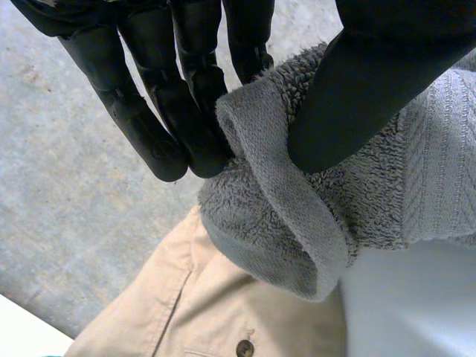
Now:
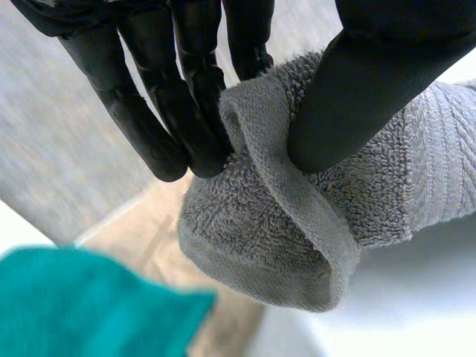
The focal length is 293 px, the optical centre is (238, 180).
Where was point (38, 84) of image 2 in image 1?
[32, 160]
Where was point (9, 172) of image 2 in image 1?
[13, 263]
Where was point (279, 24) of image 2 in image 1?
[281, 40]
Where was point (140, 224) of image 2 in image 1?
[142, 308]
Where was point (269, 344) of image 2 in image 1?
out of view
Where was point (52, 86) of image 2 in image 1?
[47, 159]
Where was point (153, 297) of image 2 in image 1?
out of view
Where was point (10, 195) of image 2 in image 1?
[17, 289]
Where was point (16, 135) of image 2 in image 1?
[16, 220]
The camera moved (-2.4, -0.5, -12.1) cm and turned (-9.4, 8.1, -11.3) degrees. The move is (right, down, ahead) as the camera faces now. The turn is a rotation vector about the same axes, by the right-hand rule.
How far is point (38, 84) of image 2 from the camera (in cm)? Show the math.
Match in image 1: (32, 160)
Lens distortion: small
Without the rotation = (32, 160) rotated by (9.4, -8.1, 11.3) degrees = (-33, 53)
Parallax in x = -33 - 38 = -71 px
Pixels from centre = -33 - 238 = -271 px
Depth = (focal length * move right - pixels from centre * move ahead) / parallax = (293 * (-2.4) - (-271) * (-12.1)) / (-71) = (-703.2 - 3279.1) / (-71) = -3982.3 / (-71) = 56.1 cm
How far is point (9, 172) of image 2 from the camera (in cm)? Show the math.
Match in image 1: (13, 263)
Lens distortion: small
Without the rotation = (13, 263) rotated by (9.4, -8.1, 11.3) degrees = (-64, 166)
Parallax in x = -64 - 9 = -73 px
Pixels from centre = -64 - 238 = -302 px
Depth = (focal length * move right - pixels from centre * move ahead) / parallax = (293 * (-2.4) - (-302) * (-12.1)) / (-73) = (-703.2 - 3654.2) / (-73) = -4357.4 / (-73) = 59.7 cm
